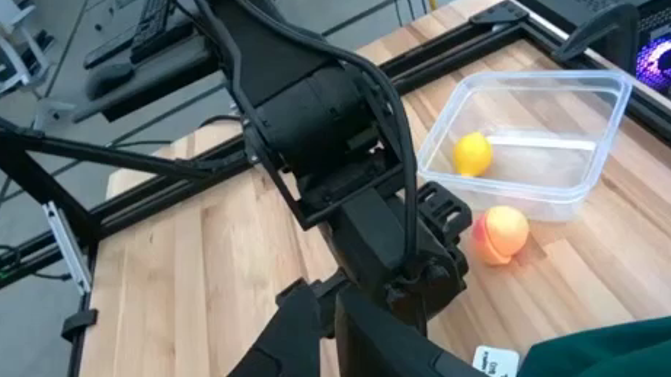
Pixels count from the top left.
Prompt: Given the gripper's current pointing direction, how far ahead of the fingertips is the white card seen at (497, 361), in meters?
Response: around 0.245 m

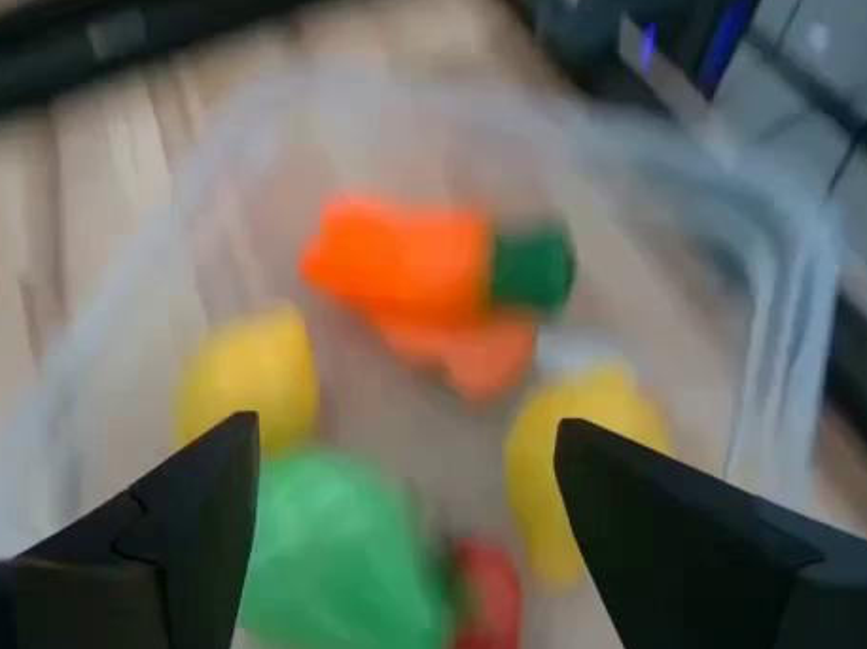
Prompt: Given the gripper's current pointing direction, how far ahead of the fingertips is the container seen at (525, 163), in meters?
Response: around 0.170 m

